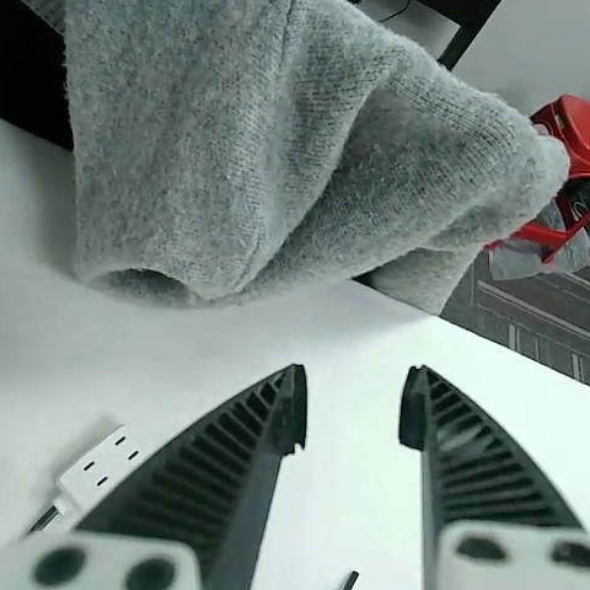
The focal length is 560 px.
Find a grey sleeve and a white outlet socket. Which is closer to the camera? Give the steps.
Grey sleeve: pixel (269, 160), depth ≈ 26.4 cm
White outlet socket: pixel (95, 464), depth ≈ 35.3 cm
Comparison: 26.4 < 35.3
Closer to the camera: grey sleeve
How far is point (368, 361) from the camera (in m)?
0.472
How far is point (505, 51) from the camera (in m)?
1.679
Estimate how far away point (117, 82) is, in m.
0.268
